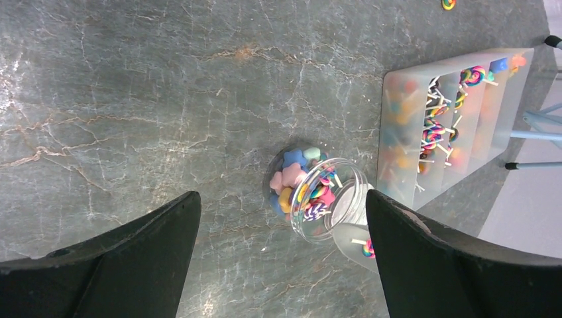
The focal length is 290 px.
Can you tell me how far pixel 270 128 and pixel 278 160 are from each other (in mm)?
36

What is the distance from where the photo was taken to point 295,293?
0.371m

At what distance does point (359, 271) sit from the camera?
1.478 ft

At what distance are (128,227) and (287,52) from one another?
203mm

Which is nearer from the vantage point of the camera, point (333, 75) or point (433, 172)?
point (333, 75)

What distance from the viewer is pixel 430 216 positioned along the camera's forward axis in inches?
21.43

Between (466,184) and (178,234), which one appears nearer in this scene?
(178,234)

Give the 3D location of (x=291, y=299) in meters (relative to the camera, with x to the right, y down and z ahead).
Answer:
(0.007, 0.181, 0.369)

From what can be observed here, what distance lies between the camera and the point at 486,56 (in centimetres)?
38.5

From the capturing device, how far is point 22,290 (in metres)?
0.050

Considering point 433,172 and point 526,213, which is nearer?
point 433,172

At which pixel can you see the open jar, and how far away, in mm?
(328,205), 300 mm

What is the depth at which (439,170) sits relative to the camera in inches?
15.27

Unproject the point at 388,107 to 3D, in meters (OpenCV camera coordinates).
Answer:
(0.124, -0.063, 0.343)

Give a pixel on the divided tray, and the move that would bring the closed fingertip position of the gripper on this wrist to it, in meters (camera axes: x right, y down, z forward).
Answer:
(391, 112), offset (0.129, -0.075, 0.193)

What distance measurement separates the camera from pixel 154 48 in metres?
0.191

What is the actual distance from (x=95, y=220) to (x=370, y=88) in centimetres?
29.4

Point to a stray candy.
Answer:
[449, 4]

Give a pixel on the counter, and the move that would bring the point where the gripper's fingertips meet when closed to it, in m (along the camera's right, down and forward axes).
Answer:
(132,99), offset (-0.102, -0.060, 0.044)

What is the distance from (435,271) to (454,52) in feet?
1.418

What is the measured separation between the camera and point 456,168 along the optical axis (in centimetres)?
43.5
